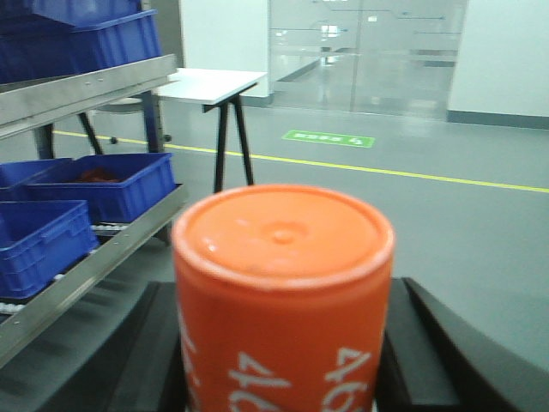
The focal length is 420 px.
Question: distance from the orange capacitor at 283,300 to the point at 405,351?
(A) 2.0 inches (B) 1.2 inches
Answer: (B)

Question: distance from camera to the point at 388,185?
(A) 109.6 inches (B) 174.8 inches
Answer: (A)

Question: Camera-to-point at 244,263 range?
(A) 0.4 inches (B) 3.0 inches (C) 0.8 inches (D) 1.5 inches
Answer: (B)

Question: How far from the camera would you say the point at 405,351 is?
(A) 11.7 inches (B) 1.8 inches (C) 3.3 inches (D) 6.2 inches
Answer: (C)

